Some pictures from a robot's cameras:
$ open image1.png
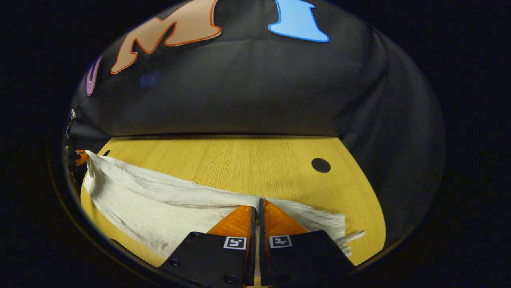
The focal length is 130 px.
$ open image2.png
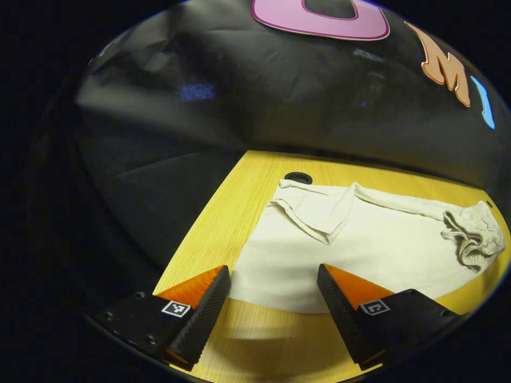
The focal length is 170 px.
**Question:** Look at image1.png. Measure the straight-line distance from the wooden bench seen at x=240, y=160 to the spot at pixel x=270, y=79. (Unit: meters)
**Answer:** 0.237m

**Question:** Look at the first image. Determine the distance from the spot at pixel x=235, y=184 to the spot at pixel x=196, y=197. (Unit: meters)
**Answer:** 0.090m

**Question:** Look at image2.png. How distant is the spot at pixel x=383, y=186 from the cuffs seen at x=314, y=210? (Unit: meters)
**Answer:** 0.192m

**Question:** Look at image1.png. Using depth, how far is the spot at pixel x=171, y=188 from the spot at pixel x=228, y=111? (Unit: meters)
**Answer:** 0.244m

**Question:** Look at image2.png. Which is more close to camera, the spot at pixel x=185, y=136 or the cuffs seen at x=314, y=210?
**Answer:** The cuffs seen at x=314, y=210

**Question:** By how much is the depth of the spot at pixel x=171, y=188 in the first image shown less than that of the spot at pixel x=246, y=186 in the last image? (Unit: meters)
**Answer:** 0.098m

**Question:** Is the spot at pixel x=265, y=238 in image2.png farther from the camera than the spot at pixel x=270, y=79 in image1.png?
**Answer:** No

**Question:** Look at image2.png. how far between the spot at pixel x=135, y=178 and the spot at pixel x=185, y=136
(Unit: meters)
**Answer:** 0.175m

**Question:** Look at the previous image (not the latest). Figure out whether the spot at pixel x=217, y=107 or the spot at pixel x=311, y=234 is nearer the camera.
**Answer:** The spot at pixel x=311, y=234

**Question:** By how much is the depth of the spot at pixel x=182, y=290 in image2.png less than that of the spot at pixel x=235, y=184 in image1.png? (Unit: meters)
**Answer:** 0.162m

